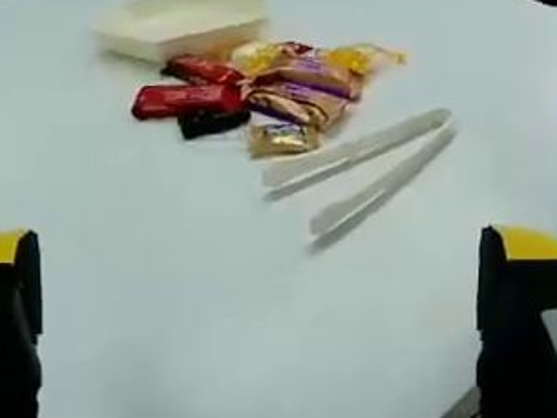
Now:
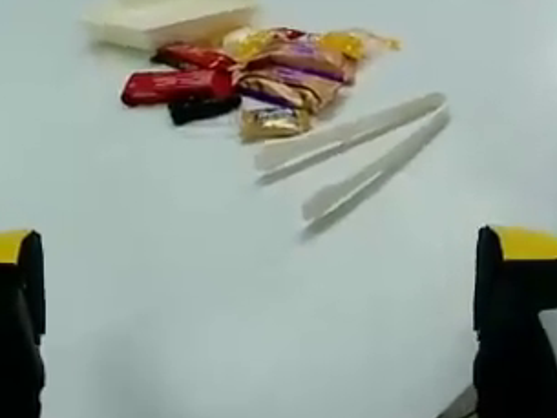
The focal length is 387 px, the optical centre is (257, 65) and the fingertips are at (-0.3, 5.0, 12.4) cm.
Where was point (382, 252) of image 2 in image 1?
[387, 266]
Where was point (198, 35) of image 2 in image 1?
[207, 48]
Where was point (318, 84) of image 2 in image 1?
[325, 101]
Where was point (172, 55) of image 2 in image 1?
[182, 68]
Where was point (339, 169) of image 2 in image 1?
[345, 186]
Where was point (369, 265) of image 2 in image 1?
[374, 278]
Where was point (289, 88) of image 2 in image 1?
[297, 104]
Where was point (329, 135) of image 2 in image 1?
[336, 153]
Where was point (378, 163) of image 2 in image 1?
[384, 179]
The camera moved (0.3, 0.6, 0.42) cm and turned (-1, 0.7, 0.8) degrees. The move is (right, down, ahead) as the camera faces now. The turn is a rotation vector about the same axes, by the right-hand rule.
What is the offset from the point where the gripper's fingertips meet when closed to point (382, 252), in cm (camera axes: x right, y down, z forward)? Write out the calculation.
In image 1: (387, 266)
Lens distortion: too large to triangulate
Depth ≈ 15.0 cm
Right of the camera ≈ 5.5 cm
Down from the camera ≈ 8.3 cm
Offset = (right, down, depth) - fingertips = (5.5, 8.3, 15.0) - (-0.3, 5.0, 12.4) = (5.8, 3.3, 2.6) cm
Would the fingertips close on that exact spot? no
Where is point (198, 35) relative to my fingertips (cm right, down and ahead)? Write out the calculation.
In image 1: (207, 48)
Lens distortion: small
Corrected for the turn = (207, 48) rotated by (1, -0.7, -0.8) degrees = (202, 42)
Parallax in y = 42 - 35 = 7 px, too small to triangulate
Depth ≈ 36.4 cm
Right of the camera ≈ -5.7 cm
Down from the camera ≈ -2.9 cm
Offset = (right, down, depth) - fingertips = (-5.7, -2.9, 36.4) - (-0.3, 5.0, 12.4) = (-5.4, -7.9, 24.0) cm
Would the fingertips close on that exact spot? no
